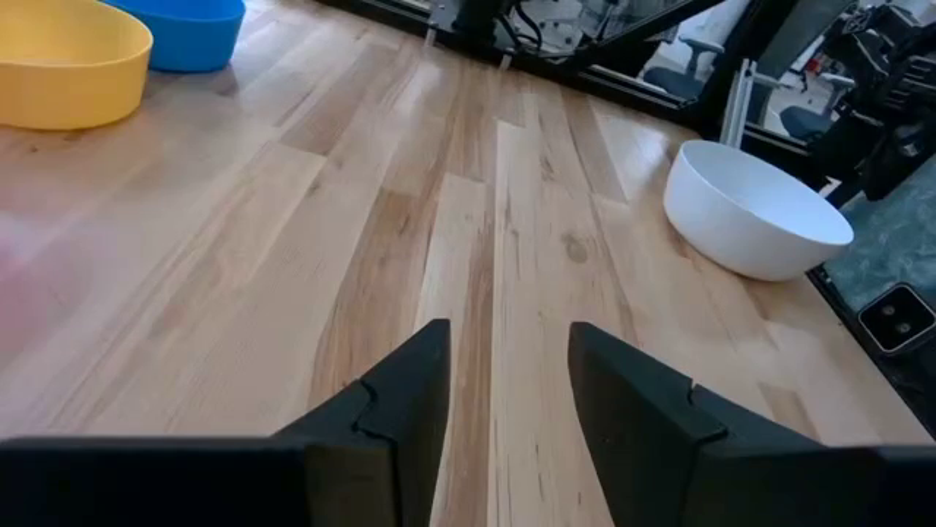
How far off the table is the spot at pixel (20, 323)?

around 0.0cm

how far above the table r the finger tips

around 11.3cm

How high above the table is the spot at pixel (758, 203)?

around 2.8cm

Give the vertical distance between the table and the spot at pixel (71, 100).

around 2.7cm

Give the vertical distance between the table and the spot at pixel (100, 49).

around 2.5cm

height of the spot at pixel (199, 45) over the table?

around 2.8cm

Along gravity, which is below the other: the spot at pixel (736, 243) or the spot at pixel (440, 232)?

the spot at pixel (440, 232)

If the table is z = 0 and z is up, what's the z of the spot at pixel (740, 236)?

around 3.8cm

